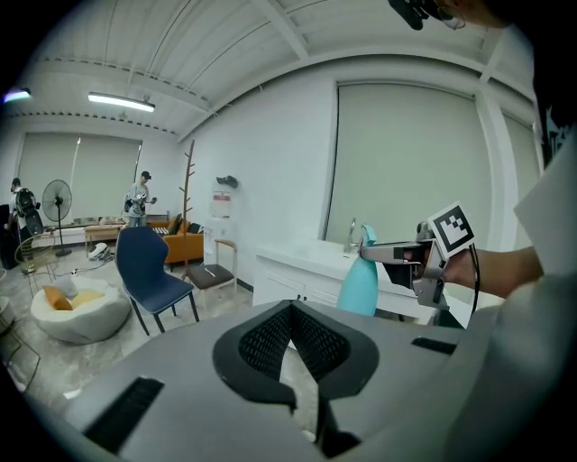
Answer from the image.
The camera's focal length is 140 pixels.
Are the camera and pixel (x=169, y=165) separated by more than 700 cm? no
Is pixel (x=325, y=145) further back in the scene than the spray bottle? yes
Work out how far pixel (x=204, y=244) is from the camera's viewpoint. Approximately 156.0 cm.
